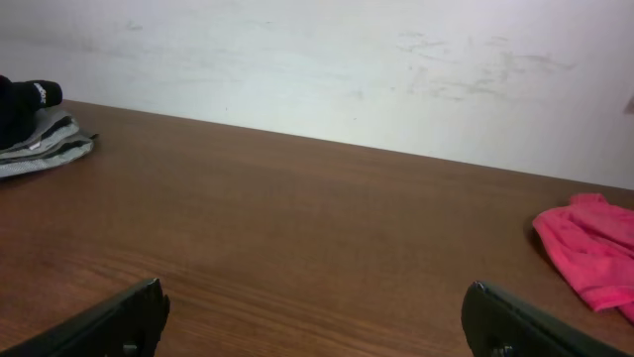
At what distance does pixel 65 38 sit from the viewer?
67.0 centimetres

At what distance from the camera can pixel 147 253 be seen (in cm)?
34.0

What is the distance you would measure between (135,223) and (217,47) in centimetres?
37.6

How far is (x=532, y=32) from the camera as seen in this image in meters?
0.480

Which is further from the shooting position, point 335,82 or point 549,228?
point 335,82

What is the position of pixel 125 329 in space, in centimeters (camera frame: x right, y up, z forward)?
(-4.5, -3.6, 7.5)

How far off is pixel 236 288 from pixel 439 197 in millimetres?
323

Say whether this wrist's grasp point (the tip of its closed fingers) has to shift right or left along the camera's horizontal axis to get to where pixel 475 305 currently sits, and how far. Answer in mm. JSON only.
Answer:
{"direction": "right", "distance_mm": 45}

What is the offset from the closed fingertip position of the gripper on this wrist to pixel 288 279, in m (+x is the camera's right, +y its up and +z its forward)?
(-0.025, -0.067, 0.228)

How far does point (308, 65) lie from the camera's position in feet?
1.908

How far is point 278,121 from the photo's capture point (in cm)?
64.6

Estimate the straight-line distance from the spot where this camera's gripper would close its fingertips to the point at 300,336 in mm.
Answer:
201

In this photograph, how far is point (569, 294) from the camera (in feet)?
1.085

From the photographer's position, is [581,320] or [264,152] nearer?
[581,320]

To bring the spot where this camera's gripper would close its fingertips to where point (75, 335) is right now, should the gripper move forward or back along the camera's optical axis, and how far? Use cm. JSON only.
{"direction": "back", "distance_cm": 3.4}

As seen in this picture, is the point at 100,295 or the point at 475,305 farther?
the point at 100,295

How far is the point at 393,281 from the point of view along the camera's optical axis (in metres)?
0.330

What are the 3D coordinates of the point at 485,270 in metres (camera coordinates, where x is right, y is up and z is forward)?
(0.190, -0.102, 0.353)

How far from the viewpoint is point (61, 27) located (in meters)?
0.661

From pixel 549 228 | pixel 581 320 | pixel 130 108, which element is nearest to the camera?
pixel 581 320

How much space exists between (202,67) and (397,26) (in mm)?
374

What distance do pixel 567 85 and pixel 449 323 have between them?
17.52 inches

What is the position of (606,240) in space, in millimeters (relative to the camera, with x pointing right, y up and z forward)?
(352, -76, 383)

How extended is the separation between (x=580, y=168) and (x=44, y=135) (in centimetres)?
86.6

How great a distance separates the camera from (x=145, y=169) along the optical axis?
49.4cm

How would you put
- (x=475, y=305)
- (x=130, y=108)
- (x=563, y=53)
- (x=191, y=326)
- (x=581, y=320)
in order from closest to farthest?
(x=475, y=305), (x=191, y=326), (x=581, y=320), (x=563, y=53), (x=130, y=108)

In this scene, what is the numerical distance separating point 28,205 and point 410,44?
1.931 ft
